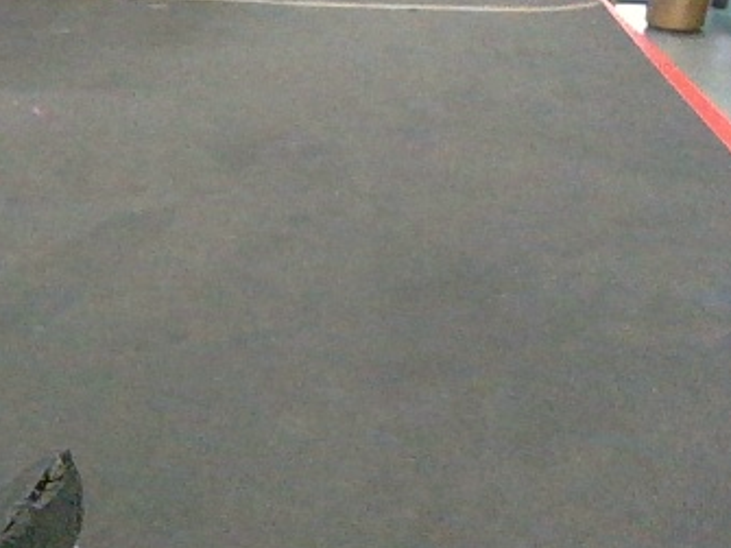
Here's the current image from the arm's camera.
### The spot at <721, 193> and the spot at <681, 263>: which of them is farther from the lens?
The spot at <721, 193>.

### Between the spot at <681, 263> and the spot at <232, 295>, what's the distance? Give it in millimetres.
320 millimetres.

### I want to know how far the spot at <474, 501> is from the camera. Give it in millimetres.
402 millimetres.

### Pick the nearer of the spot at <201, 116> and the spot at <518, 298>.
The spot at <518, 298>.

